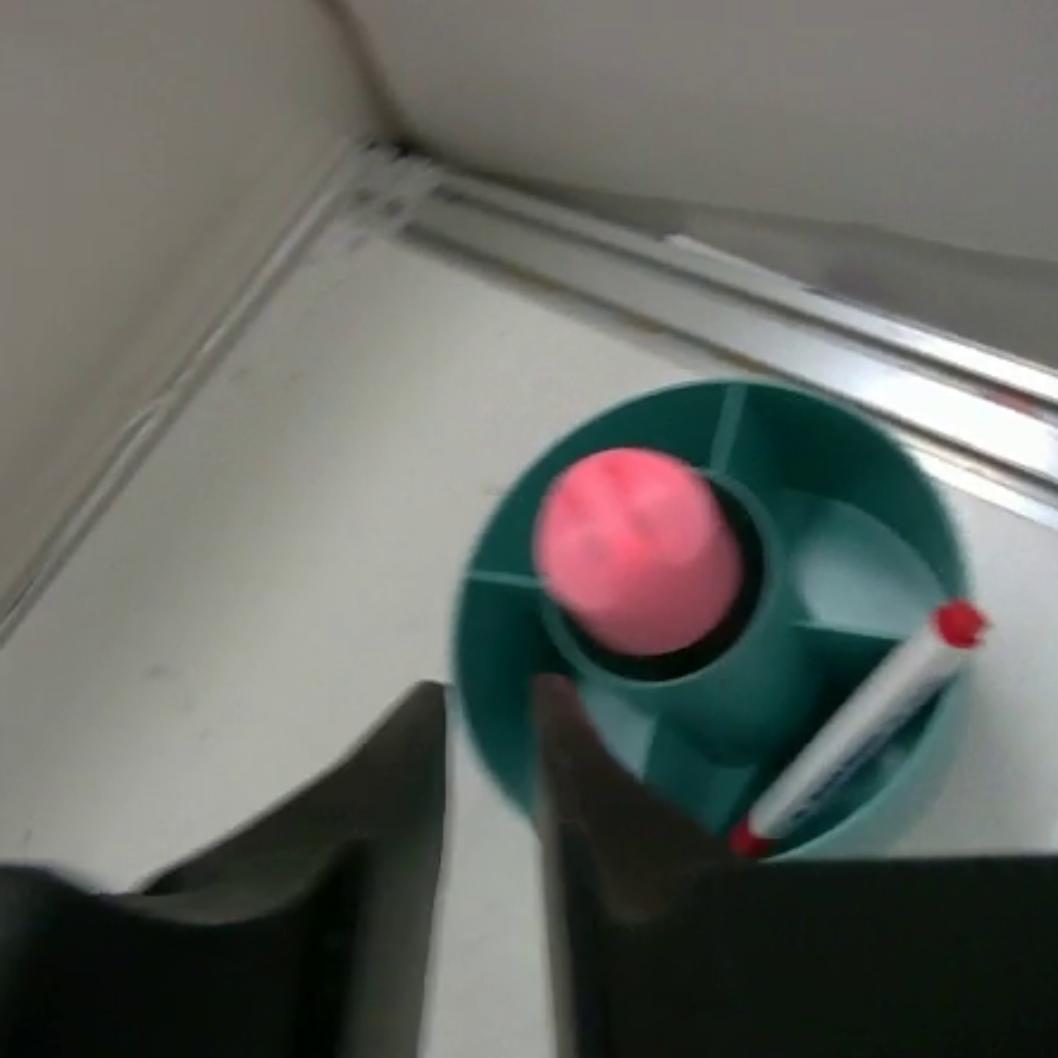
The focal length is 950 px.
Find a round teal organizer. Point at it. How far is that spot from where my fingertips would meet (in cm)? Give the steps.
Where the fingertips would meet: pixel (491, 701), depth ≈ 14.9 cm
Round teal organizer: pixel (839, 518), depth ≈ 32.0 cm
Ahead = object depth - fingertip depth = 32.0 - 14.9 = 17.1 cm
Right of the fingertips ≈ 11.3 cm
Down from the fingertips ≈ -4.0 cm
Distance = √(ahead² + right² + down²) = √(17.1² + 11.3² + (-4.0)²) = 20.9 cm
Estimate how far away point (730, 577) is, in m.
0.22
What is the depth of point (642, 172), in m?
0.47
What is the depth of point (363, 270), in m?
0.53
